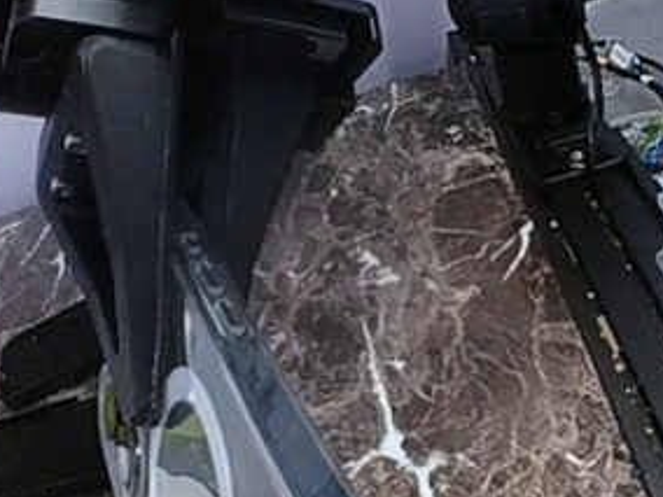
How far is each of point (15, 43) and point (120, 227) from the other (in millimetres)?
48

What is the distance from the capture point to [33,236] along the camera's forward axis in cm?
72.9

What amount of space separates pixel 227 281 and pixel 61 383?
425mm

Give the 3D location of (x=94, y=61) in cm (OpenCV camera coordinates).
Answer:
(-5.0, -3.8, 15.9)

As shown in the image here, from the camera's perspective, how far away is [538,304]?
44.8 cm

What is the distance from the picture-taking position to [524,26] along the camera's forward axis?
0.509 metres

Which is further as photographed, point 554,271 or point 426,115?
point 426,115

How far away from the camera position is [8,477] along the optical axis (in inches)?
18.36

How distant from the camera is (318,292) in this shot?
523 mm

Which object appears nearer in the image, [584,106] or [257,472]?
[257,472]

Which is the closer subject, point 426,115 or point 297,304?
point 297,304

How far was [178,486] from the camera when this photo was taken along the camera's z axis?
14.7cm

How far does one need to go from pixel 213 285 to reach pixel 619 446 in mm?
274

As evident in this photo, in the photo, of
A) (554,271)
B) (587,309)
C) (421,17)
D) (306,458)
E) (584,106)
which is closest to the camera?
(306,458)

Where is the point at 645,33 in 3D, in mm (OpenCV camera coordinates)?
(275, -192, 655)

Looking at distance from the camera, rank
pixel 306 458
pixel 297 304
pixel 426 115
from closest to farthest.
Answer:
1. pixel 306 458
2. pixel 297 304
3. pixel 426 115

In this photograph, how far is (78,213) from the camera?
0.631 feet

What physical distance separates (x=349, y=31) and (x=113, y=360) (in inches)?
3.96

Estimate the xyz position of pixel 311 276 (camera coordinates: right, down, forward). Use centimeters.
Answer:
(-1.3, 1.9, 54.0)

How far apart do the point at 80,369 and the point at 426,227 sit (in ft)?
0.844

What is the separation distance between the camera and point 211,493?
13.2 centimetres

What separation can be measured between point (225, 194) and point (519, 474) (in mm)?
253

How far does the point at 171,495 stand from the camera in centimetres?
15.0
